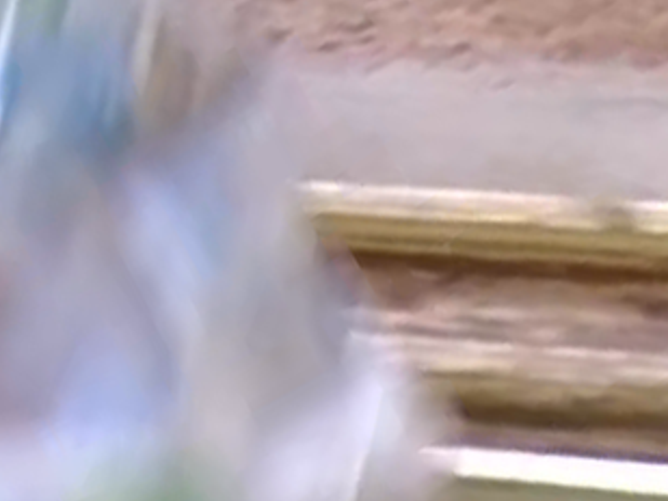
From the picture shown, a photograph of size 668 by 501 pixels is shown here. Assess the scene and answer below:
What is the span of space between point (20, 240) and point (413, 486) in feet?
0.292

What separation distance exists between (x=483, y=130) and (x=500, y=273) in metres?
0.081

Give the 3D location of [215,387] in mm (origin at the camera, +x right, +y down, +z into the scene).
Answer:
(-20, 23, 285)

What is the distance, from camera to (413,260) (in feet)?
1.585

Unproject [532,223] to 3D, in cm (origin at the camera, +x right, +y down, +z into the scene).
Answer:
(5.4, -0.7, 47.6)

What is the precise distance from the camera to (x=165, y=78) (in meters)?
0.334

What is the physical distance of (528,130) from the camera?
549 millimetres

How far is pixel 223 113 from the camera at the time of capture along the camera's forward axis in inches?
13.29

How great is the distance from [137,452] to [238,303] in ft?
0.136

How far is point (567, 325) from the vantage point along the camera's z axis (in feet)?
1.582

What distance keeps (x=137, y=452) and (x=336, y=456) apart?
0.033m

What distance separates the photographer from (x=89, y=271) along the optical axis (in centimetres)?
31.4

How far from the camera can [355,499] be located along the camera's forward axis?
0.281 meters

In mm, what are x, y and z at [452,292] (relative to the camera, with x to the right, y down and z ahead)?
(33, 12, 488)

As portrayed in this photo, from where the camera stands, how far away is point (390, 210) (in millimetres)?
473

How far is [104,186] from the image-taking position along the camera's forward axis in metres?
0.325
